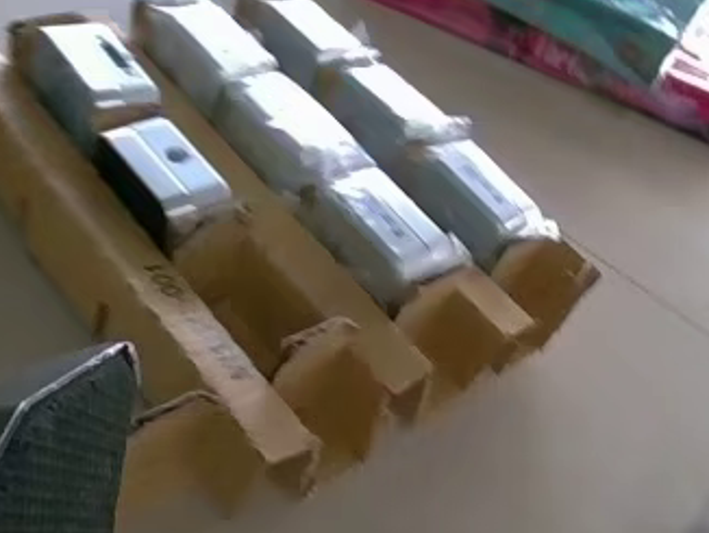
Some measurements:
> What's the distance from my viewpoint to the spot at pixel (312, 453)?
217 mm
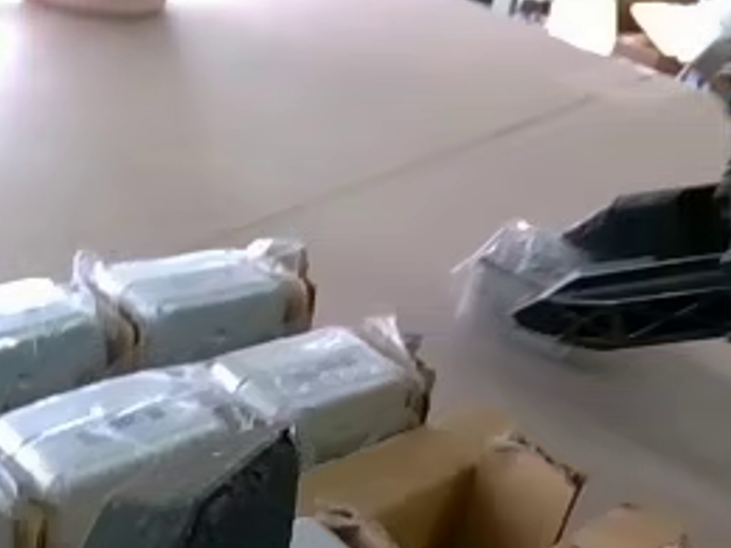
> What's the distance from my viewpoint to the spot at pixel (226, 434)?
214 mm
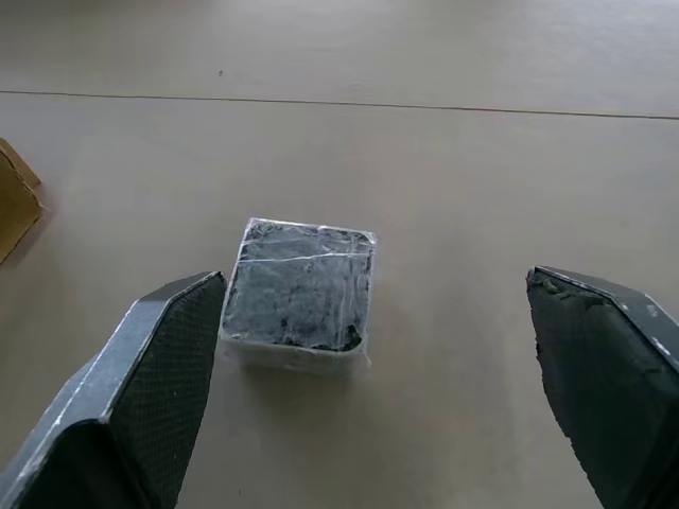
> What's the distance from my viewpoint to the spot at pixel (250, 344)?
110 mm
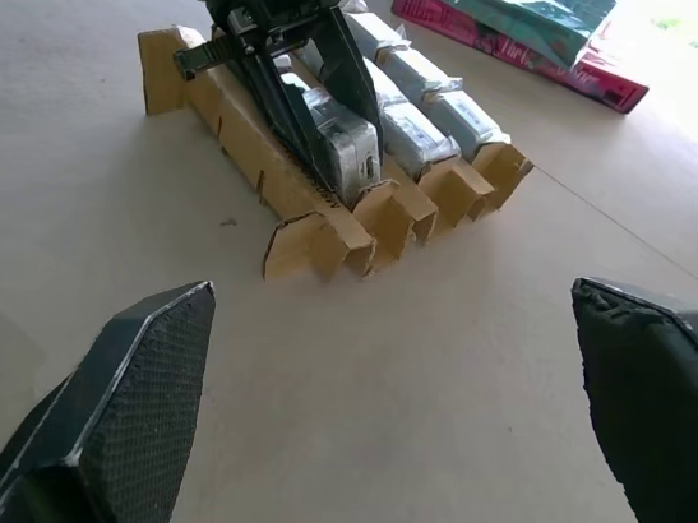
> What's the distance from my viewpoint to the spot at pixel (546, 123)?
411 mm
